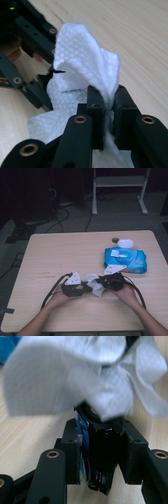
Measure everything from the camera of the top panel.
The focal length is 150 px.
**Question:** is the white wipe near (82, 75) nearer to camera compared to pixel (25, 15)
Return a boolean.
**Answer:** true

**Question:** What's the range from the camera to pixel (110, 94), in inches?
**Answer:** 4 inches

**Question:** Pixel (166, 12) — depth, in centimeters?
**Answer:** 33 centimeters

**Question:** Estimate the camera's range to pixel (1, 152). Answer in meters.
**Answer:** 0.16 meters

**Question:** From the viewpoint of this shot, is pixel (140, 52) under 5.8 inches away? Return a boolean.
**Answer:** false

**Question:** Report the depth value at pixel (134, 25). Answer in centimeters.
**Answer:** 30 centimeters

